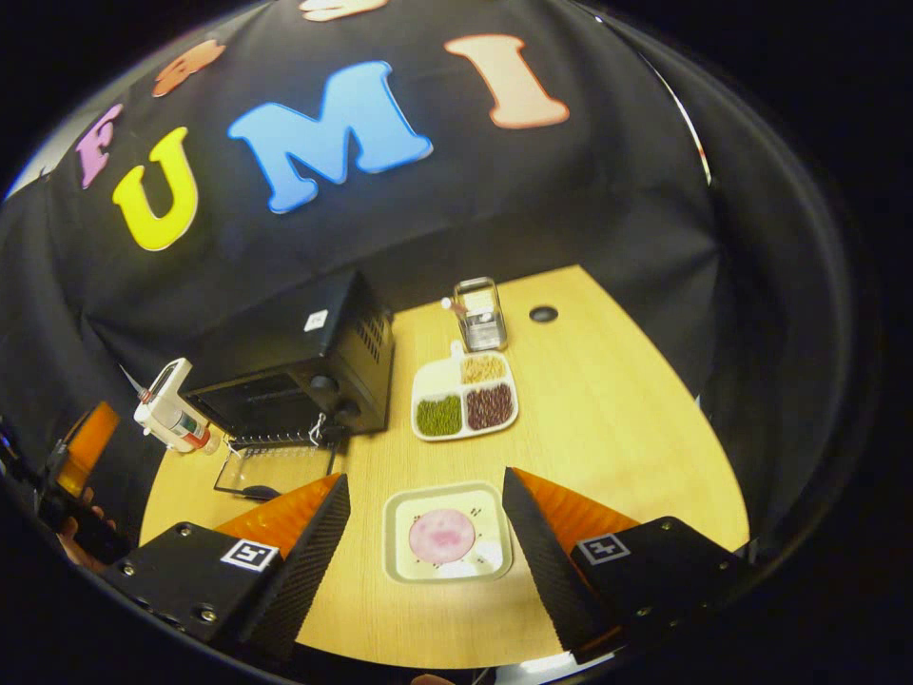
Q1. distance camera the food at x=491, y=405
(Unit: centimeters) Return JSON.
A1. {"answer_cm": 42.1}

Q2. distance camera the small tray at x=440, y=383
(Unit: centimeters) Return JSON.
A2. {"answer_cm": 48.2}

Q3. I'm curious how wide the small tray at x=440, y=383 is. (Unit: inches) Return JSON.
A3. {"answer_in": 6.3}

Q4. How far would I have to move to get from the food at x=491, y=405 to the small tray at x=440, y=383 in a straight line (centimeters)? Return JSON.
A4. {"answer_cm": 9.7}

